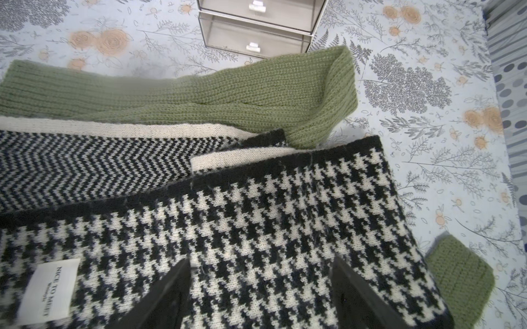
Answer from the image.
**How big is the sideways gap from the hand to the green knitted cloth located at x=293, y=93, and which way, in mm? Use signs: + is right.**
46

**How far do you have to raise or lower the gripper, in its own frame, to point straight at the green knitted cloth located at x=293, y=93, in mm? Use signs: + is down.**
-54

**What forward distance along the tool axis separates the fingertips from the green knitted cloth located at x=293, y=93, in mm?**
228

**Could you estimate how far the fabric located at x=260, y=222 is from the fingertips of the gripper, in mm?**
101

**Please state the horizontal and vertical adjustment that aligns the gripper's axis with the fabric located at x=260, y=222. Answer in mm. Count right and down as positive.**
-1, 51

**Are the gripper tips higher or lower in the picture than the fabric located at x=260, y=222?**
lower

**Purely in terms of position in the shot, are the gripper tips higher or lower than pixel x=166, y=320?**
higher

